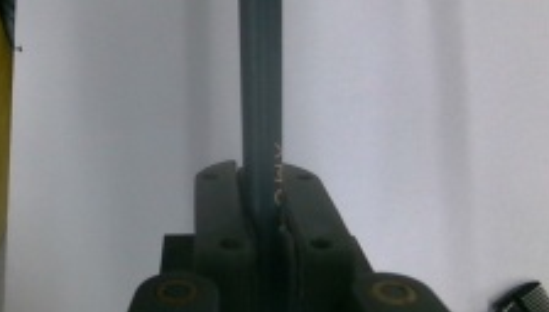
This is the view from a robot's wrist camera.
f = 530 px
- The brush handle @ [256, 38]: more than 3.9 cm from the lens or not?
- Yes
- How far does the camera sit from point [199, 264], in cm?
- 7.9 cm, roughly.
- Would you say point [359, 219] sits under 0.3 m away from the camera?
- Yes
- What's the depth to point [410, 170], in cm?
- 17.5 cm, roughly.
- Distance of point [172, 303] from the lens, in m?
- Roughly 0.069 m from the viewpoint.
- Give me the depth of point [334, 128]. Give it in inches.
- Approximately 6.9 in.
